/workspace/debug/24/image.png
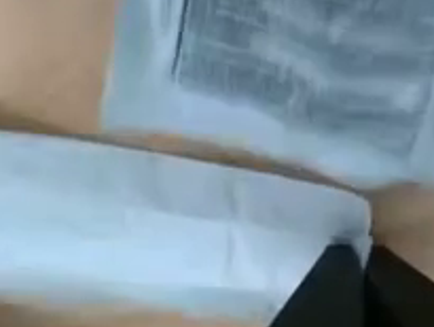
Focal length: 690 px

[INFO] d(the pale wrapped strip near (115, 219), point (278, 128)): 0.036 m
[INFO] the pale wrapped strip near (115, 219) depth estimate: 0.118 m
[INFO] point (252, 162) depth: 0.104 m
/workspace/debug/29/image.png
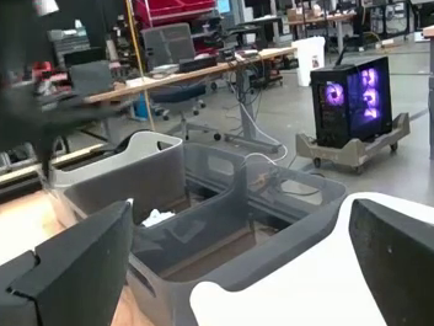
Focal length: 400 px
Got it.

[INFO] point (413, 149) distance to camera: 2.608 m
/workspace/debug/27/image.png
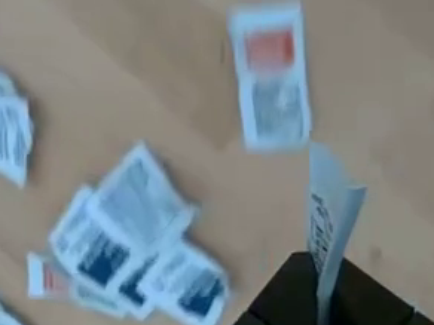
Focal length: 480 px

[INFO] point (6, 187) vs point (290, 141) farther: Point (6, 187)
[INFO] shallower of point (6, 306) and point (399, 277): Point (399, 277)
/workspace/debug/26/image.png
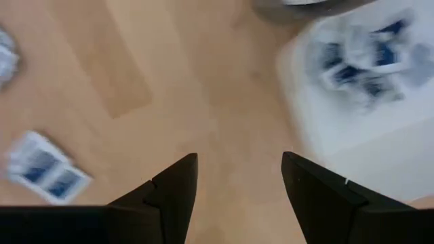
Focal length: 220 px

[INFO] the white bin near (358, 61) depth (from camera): 0.201 m
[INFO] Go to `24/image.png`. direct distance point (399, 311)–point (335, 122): 0.028 m
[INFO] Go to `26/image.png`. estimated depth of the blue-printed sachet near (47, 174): 0.220 m
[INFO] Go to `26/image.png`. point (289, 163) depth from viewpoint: 0.096 m
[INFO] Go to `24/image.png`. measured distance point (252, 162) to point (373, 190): 0.019 m
